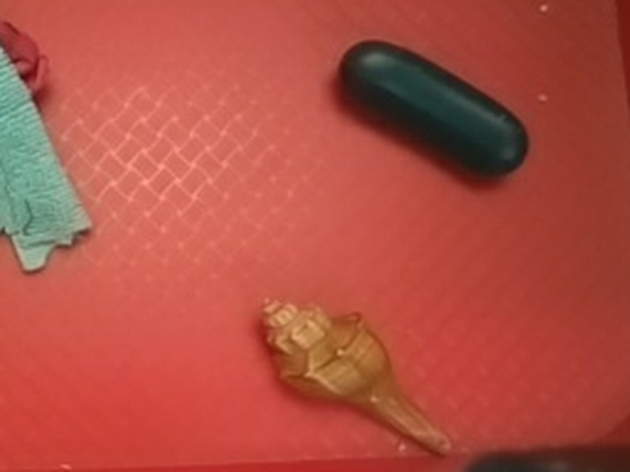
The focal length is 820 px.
Q1. Where along the depth axis is the capsule, counting from the camera?
A1. About 29.9 cm.

